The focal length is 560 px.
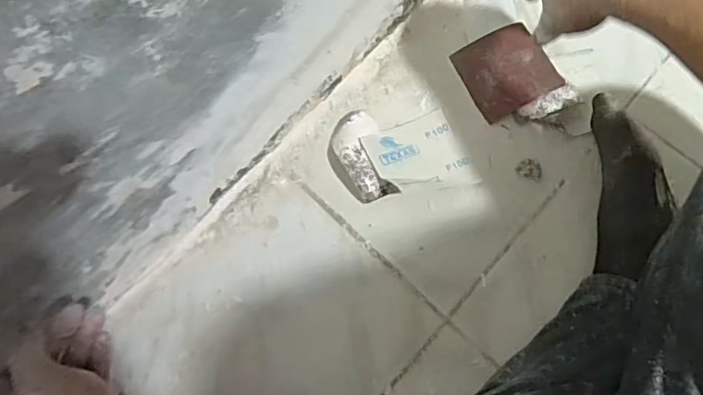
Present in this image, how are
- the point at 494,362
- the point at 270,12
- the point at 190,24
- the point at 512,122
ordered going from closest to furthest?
the point at 190,24 < the point at 270,12 < the point at 494,362 < the point at 512,122

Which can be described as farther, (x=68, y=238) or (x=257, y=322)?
(x=257, y=322)

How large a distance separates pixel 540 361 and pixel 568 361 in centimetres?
2.3

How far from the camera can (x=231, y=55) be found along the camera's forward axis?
442 millimetres

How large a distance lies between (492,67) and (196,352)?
0.427 metres

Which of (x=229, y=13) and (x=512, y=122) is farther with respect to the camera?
(x=512, y=122)

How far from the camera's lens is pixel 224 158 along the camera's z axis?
1.809 feet

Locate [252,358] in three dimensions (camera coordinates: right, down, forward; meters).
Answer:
(-0.093, 0.152, 0.554)

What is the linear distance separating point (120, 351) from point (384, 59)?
0.409 meters

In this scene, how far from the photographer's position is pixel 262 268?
1.898 feet

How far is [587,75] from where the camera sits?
2.033ft

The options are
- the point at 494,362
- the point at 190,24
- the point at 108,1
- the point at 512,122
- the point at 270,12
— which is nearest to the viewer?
the point at 108,1

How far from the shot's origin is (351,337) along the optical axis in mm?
552

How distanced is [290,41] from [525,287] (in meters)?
0.330

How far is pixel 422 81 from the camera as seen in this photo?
2.050ft

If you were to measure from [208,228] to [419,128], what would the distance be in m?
0.248

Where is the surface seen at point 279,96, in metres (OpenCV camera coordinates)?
(-0.069, -0.100, 0.549)

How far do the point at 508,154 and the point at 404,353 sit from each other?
23.4 centimetres

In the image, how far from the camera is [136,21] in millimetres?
344

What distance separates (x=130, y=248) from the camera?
1.751 ft

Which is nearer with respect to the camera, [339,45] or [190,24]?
[190,24]

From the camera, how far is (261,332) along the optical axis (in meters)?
0.559

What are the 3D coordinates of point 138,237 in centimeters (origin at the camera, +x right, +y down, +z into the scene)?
(-19.2, 3.4, 52.9)
